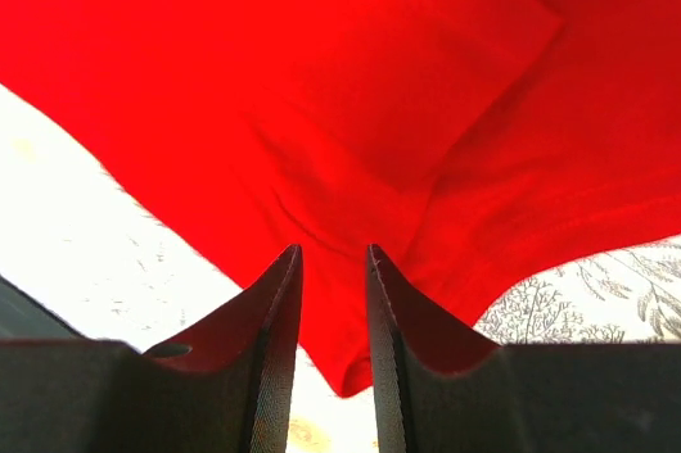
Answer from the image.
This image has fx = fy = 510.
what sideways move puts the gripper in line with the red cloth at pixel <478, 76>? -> Right 4.4cm
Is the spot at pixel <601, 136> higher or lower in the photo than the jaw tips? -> Higher
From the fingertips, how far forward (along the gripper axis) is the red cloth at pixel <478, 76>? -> About 4.4cm
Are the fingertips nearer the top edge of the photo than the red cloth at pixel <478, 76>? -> No
